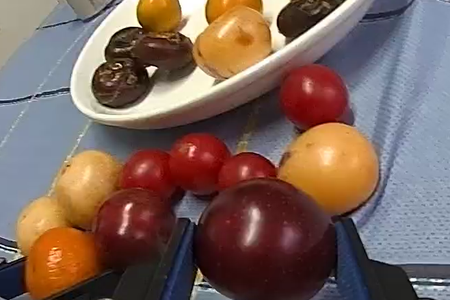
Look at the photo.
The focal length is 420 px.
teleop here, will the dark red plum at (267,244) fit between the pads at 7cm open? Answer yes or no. Yes
